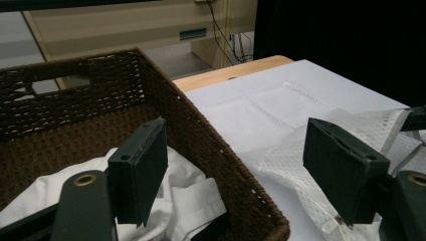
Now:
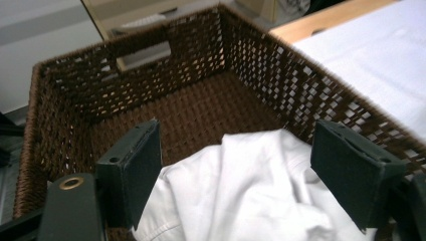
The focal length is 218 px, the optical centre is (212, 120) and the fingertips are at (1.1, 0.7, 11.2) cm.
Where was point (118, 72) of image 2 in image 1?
[33, 94]
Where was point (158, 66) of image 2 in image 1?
[76, 93]
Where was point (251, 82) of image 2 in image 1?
[159, 112]
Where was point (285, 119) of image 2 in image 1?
[179, 141]
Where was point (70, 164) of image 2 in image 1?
out of view
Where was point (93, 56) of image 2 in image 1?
[8, 77]
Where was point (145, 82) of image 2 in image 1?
[62, 106]
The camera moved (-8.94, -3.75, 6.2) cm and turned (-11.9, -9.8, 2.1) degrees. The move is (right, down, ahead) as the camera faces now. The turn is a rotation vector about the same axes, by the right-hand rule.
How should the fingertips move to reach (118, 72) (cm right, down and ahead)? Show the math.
Match in image 1: (33, 94)
Lens distortion: small
With the camera's turn undone = (33, 94) rotated by (11.9, 9.8, -2.1) degrees = (81, 58)
Shift in x = 81 − 118 = -37 px
Pixels from centre = 81 − 212 = -131 px
Depth = (focal length × move right − pixels from centre × move ahead) / shift = (218 × (-8.94) − (-131) × 6.2) / (-37) = (-1948.92 − (-812.2)) / (-37) = -1136.72 / (-37) = 30.7 cm
Right of the camera = (x − centre x) × depth / focal length = (118 − 212) × 30.7 / 218 = -13.2 cm
Down from the camera = (y − centre y) × depth / focal length = (72 − 120) × 30.7 / 218 = -6.8 cm
Offset = (right, down, depth) − fingertips = (-13.2, -6.8, 30.7) − (1.1, 0.7, 11.2) = (-14.3, -7.5, 19.5) cm
Is that point where the fingertips would close? no
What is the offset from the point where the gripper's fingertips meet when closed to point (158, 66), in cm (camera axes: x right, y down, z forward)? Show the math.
Match in image 1: (76, 93)
Lens distortion: small
With the camera's turn undone = (76, 93) rotated by (11.9, 9.8, -2.1) degrees = (117, 54)
Shift in x = 117 − 158 = -41 px
Pixels from centre = 117 − 212 = -95 px
Depth = (focal length × move right − pixels from centre × move ahead) / shift = (218 × (-8.94) − (-95) × 6.2) / (-41) = (-1948.92 − (-589)) / (-41) = -1359.92 / (-41) = 33.2 cm
Right of the camera = (x − centre x) × depth / focal length = (158 − 212) × 33.2 / 218 = -8.2 cm
Down from the camera = (y − centre y) × depth / focal length = (66 − 120) × 33.2 / 218 = -8.2 cm
Offset = (right, down, depth) − fingertips = (-8.2, -8.2, 33.2) − (1.1, 0.7, 11.2) = (-9.3, -8.9, 22.0) cm
Is that point where the fingertips would close? no
